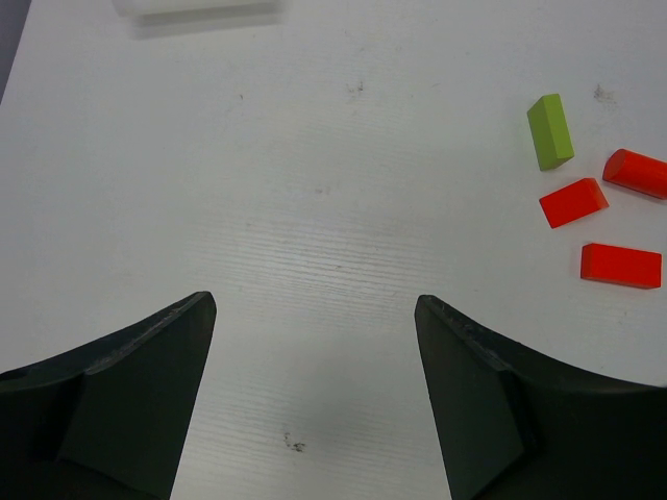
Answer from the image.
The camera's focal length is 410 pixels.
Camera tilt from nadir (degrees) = 10 deg
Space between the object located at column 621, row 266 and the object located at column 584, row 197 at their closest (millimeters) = 20 mm
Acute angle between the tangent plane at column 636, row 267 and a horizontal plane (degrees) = 0 deg
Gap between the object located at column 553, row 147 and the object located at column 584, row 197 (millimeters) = 16 mm
